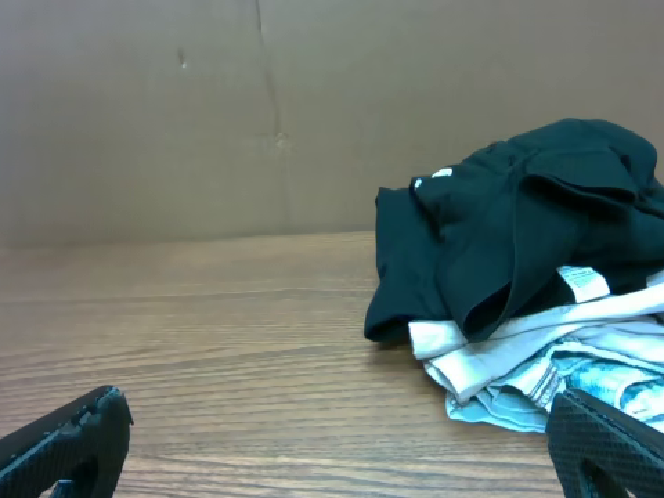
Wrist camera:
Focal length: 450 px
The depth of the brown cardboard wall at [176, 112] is 22.7 inches.
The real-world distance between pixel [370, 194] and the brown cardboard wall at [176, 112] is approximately 10.8 inches.
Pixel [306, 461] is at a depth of 11.9 inches.
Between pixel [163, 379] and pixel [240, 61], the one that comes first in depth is pixel [163, 379].
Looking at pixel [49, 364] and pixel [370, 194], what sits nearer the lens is pixel [49, 364].
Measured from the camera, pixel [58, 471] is 2.9 inches away.
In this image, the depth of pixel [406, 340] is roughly 16.0 inches.
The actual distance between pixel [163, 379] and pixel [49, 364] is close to 4.9 inches.
